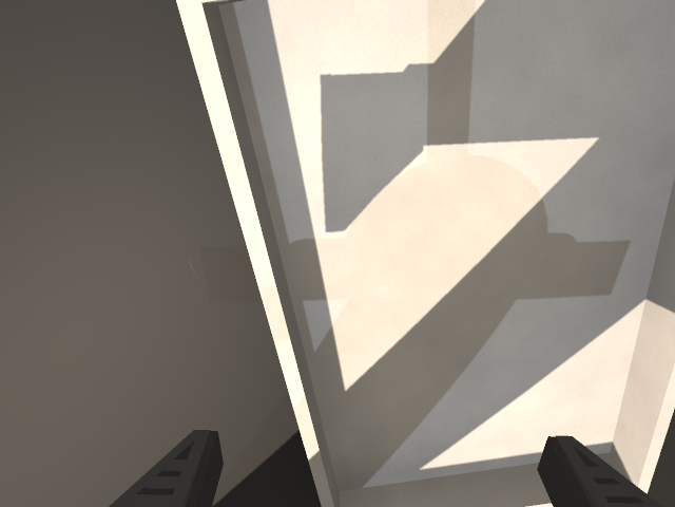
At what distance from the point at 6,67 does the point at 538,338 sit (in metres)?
0.253

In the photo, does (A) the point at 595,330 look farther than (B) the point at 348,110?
Yes

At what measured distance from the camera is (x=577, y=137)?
0.171 metres

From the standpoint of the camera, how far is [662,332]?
0.203 meters

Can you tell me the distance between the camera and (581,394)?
241 millimetres

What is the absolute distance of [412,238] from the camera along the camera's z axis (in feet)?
0.619

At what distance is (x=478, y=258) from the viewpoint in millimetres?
195

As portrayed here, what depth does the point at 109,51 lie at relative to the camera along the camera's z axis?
15.1 centimetres

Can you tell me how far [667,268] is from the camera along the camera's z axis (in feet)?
0.636

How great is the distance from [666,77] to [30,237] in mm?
260

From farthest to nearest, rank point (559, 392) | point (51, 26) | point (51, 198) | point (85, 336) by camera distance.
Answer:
point (559, 392), point (85, 336), point (51, 198), point (51, 26)

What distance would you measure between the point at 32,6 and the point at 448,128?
150 mm

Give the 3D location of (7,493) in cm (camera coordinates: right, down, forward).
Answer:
(-19.9, 14.5, 26.1)

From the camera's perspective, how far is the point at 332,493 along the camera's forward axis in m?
0.240

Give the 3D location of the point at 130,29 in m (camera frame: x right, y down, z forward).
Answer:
(-0.071, -0.077, 0.148)

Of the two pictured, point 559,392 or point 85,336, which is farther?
point 559,392

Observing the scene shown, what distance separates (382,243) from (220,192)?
0.234 ft
